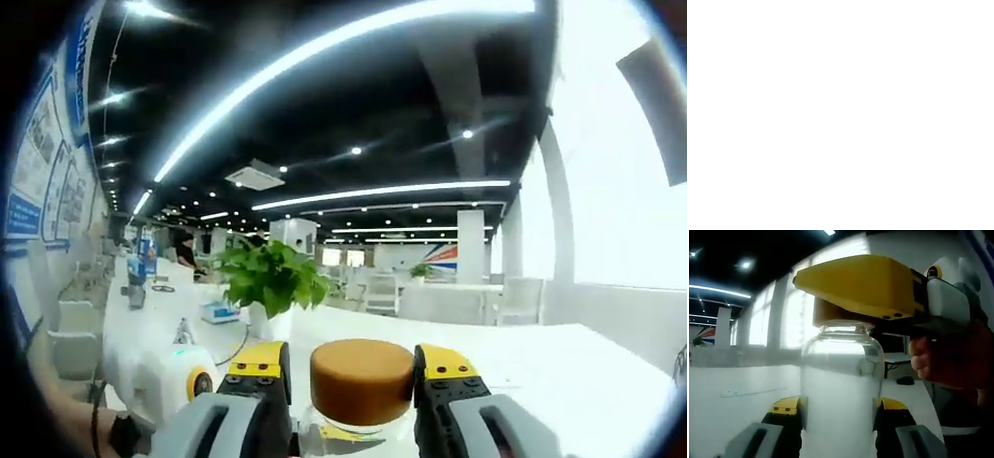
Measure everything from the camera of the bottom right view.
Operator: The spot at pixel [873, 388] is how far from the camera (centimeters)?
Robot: Roughly 7.6 centimeters from the viewpoint.
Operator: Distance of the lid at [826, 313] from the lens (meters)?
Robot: 0.080 meters.
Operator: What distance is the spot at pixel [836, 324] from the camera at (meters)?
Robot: It's roughly 0.083 meters from the lens.
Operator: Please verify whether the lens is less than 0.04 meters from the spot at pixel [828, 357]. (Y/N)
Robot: N
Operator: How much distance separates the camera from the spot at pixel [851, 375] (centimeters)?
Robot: 7.2 centimeters from the camera.
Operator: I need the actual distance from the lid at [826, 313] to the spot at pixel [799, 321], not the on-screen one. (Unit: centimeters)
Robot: 193.3 centimeters or so.
